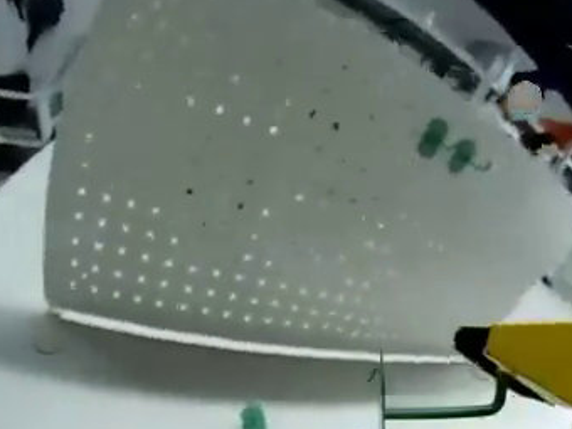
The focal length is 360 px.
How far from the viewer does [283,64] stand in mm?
287

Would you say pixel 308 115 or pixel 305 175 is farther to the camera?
pixel 305 175

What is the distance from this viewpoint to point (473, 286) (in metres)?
0.476

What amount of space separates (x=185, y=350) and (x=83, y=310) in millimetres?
131

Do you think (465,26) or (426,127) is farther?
(465,26)

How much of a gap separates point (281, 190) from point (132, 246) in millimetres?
157

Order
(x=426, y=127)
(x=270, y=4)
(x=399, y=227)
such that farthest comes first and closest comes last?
(x=399, y=227) > (x=426, y=127) > (x=270, y=4)

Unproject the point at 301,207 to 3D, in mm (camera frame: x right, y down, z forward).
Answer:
(16, -7, 355)

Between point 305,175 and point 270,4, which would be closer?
point 270,4

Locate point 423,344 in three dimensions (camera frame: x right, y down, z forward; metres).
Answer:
(0.213, 0.205, 0.510)

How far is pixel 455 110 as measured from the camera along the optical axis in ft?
1.104

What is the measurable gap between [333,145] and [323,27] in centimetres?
11.2

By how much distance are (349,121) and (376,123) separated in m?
0.028

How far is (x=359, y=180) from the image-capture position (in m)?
0.355

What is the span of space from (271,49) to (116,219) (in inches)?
7.98

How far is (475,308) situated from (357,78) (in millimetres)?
419

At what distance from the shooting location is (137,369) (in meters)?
0.332

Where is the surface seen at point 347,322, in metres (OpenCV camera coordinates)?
(0.077, 0.139, 0.444)

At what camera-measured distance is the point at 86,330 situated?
345 millimetres

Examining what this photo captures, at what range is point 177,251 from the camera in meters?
0.345

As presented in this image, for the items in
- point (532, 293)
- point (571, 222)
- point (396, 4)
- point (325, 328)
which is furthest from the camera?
point (396, 4)

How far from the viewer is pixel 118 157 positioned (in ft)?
0.956

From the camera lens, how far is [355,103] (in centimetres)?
31.6
